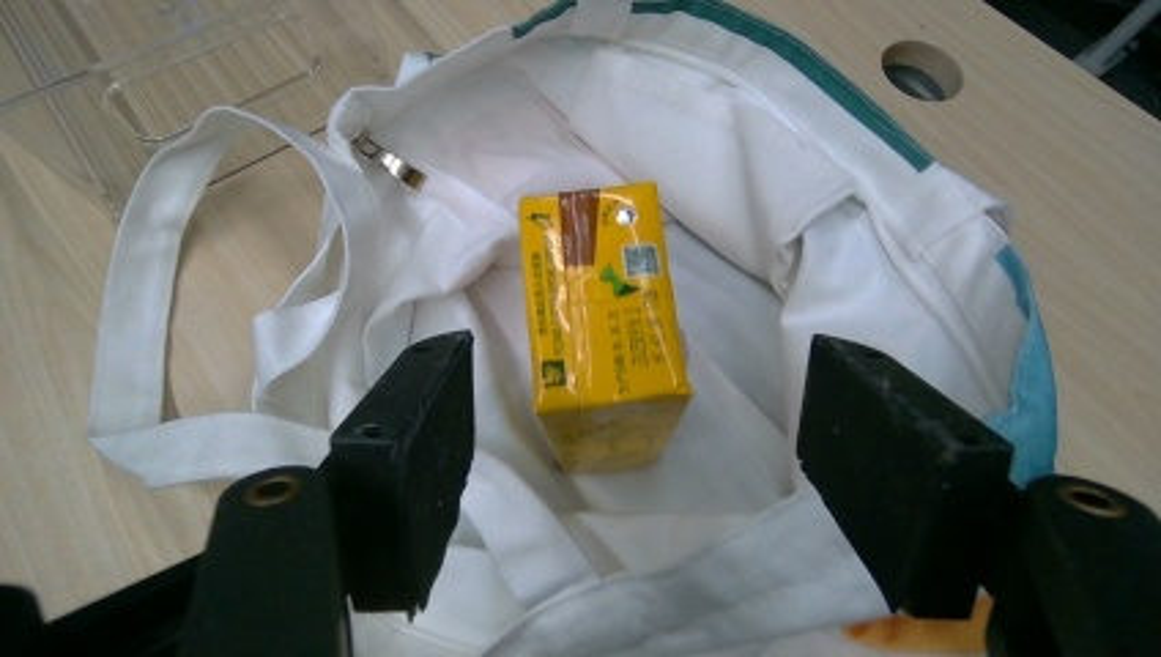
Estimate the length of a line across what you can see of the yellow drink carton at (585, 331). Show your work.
Real span ≈ 3.8 cm
Edge pixels: (531, 339), (677, 320)
Span in the image = √((677 − 531)² + (339 − 320)²) = 147 px
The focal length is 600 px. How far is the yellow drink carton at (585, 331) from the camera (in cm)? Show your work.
Depth = focal length × real span ÷ span in the image = 600 × 3.8 ÷ 147 = 15.5 cm
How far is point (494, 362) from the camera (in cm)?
25.8
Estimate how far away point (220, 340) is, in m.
0.261
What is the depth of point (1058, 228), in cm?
31.1
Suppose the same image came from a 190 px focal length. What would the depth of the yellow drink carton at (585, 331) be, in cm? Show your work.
Depth = focal length × real span ÷ span in the image = 190 × 3.8 ÷ 147 = 4.9 cm
